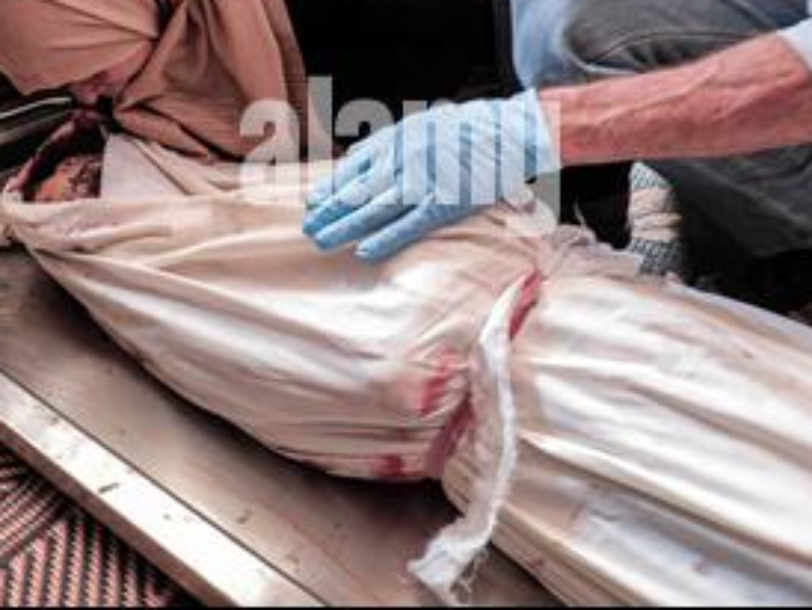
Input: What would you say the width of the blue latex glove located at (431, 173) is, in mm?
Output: About 87 mm, judging by the image.
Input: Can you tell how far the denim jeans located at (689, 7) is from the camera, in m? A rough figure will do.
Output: Maybe 1.16 m.
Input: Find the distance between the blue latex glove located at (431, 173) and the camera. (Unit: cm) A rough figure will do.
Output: That's 110 cm.
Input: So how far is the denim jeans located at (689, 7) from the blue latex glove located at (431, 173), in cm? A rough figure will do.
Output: Looks like 26 cm.
